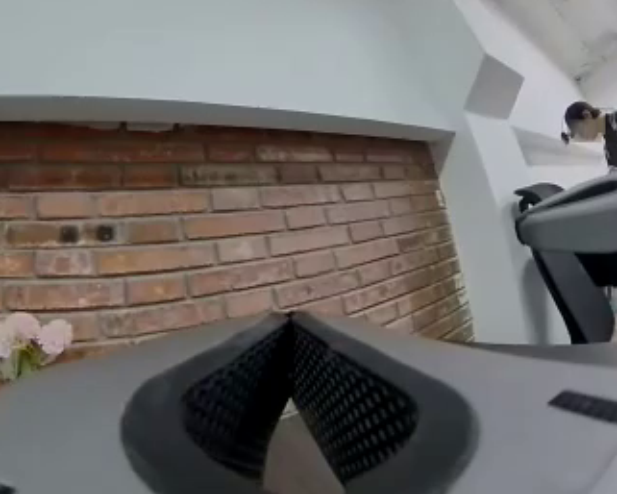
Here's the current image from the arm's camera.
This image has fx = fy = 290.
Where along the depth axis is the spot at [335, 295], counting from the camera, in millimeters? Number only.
763
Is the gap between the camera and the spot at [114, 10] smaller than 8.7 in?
No
